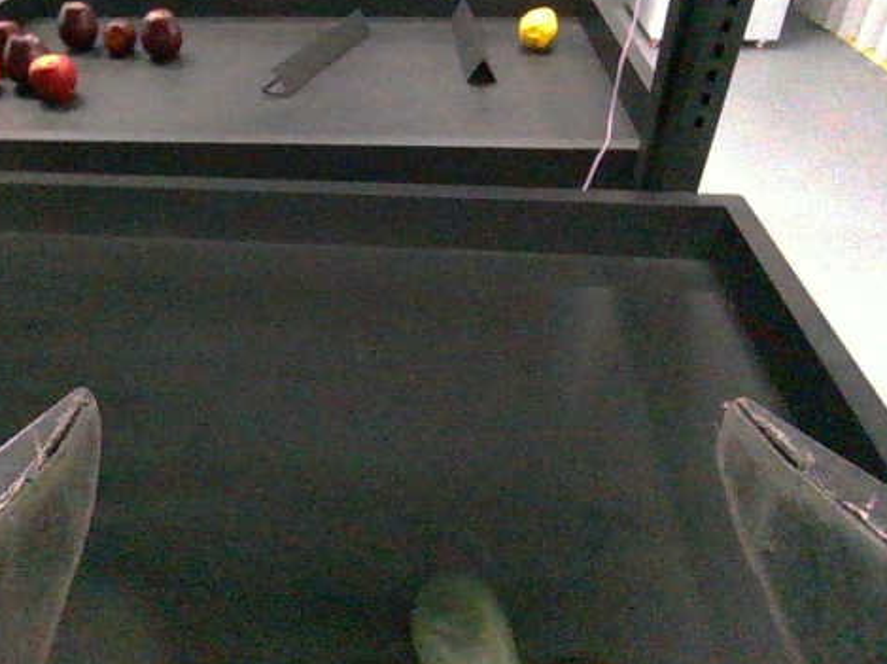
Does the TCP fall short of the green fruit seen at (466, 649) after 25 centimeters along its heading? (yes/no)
No

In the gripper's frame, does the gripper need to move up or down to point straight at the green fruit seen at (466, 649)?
The gripper should go down.

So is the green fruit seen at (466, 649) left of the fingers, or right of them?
Right, judging by the image.

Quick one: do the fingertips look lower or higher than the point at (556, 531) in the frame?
The fingertips are higher in the frame.

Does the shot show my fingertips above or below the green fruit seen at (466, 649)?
In the shot, the fingertips are above the green fruit seen at (466, 649).

